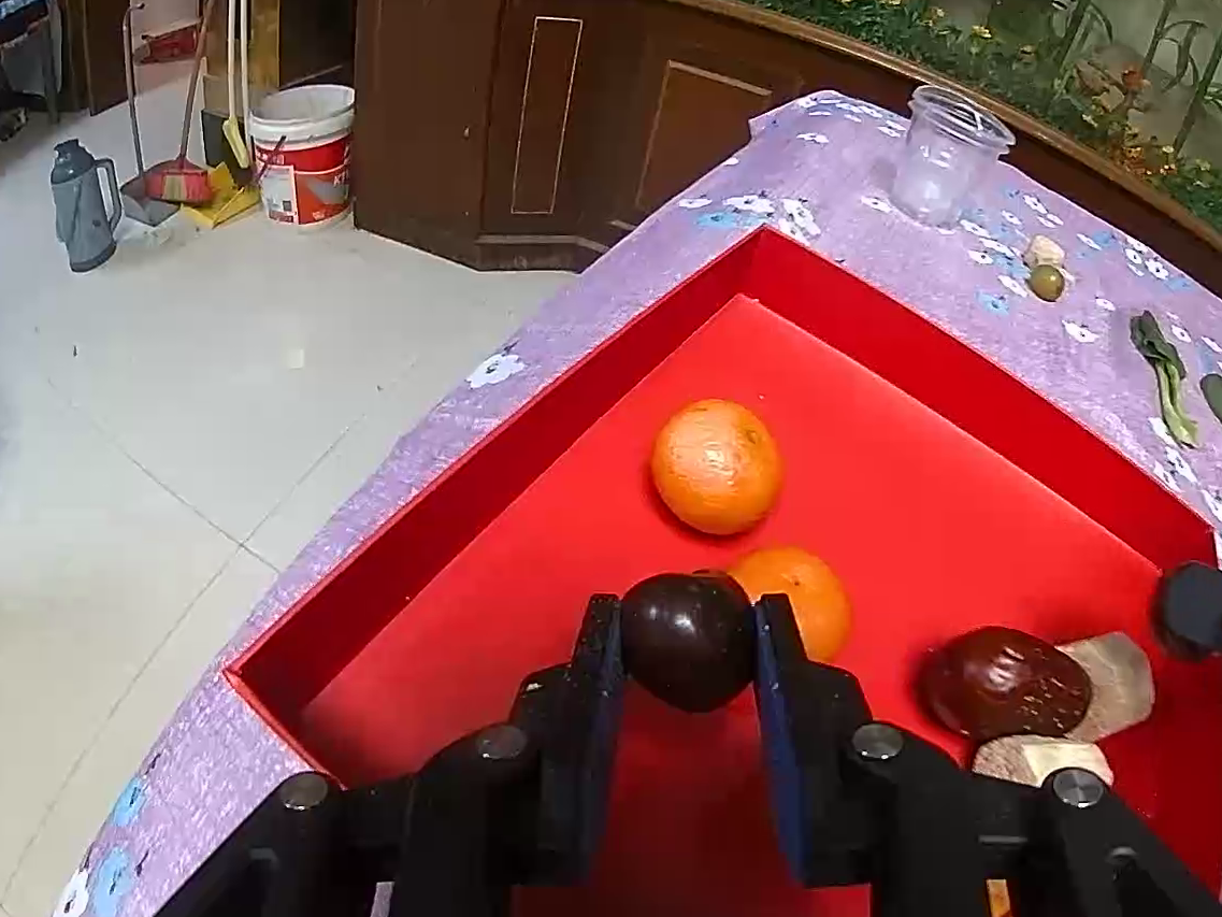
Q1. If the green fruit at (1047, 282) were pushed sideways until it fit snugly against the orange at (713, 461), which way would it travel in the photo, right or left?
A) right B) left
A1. B) left

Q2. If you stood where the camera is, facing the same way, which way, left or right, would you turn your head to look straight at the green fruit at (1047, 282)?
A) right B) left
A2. A) right

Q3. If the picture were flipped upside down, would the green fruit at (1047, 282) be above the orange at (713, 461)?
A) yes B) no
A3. B) no

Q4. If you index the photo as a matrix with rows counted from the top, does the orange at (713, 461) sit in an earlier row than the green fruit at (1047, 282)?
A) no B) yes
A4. A) no

